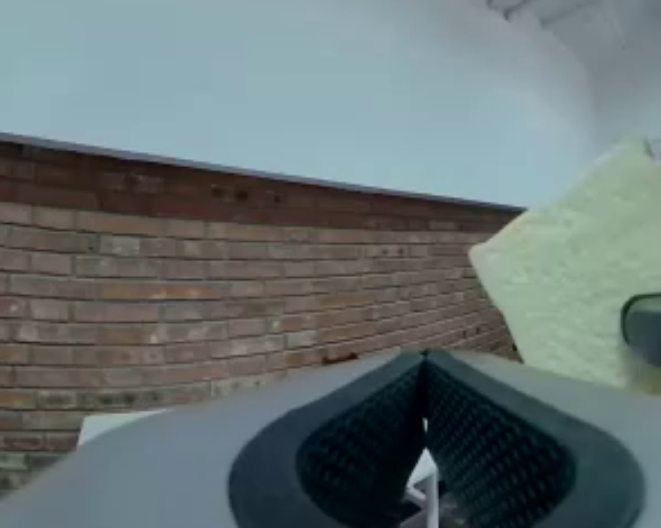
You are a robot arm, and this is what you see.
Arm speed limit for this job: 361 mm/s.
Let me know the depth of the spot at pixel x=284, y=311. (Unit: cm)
113 cm

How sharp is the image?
Somewhat soft and blurry.

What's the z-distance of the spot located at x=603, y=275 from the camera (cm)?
12 cm

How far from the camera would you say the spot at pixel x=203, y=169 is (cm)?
100 cm

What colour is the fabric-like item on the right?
It is pale yellow-green.

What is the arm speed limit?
The arm speed limit is 361 mm/s.

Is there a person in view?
No, there is no person in view.

